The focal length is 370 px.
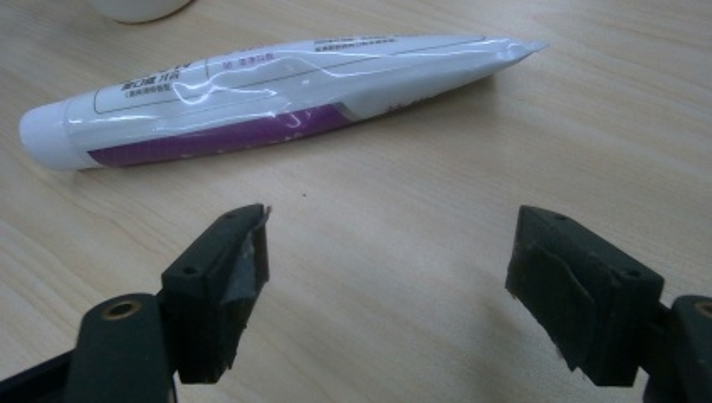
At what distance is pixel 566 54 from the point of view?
0.532 feet

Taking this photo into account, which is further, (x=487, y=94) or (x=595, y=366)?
(x=487, y=94)

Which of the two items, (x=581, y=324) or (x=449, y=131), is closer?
(x=581, y=324)

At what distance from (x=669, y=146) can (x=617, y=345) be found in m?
0.11

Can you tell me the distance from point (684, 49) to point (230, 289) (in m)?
0.20

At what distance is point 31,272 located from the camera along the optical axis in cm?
14.5

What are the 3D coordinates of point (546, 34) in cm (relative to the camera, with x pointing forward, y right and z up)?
(16.9, 8.9, 7.8)

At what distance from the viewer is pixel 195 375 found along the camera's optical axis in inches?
2.69

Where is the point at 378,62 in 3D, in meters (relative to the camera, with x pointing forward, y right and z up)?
(0.136, 0.009, 0.051)

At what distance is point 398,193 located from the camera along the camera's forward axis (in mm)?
141

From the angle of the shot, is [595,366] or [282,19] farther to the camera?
[282,19]

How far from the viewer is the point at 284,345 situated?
4.80 inches

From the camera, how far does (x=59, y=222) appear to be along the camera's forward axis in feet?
0.51

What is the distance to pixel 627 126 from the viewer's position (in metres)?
0.14

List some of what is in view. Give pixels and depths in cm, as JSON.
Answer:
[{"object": "toothpaste tube", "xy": [252, 93], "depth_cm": 14.4}]

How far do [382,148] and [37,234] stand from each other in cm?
14.9

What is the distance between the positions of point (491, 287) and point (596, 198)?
0.05 m

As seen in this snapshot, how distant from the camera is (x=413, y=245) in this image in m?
0.13
